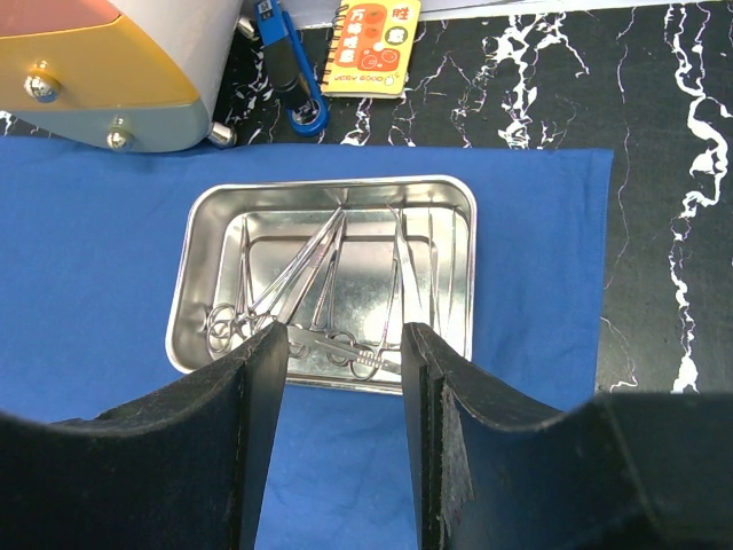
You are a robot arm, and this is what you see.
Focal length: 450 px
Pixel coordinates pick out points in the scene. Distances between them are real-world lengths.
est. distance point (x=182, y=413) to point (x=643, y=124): 39.4 centimetres
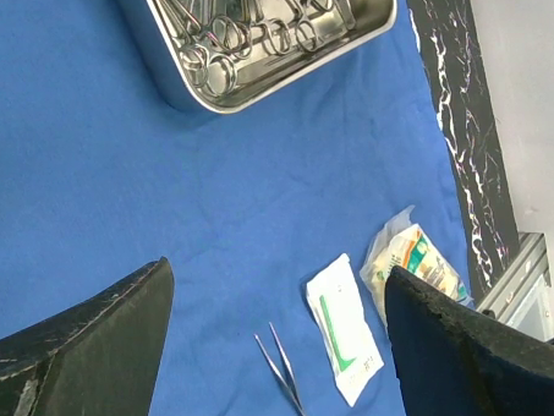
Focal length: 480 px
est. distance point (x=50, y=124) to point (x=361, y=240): 27.8 centimetres
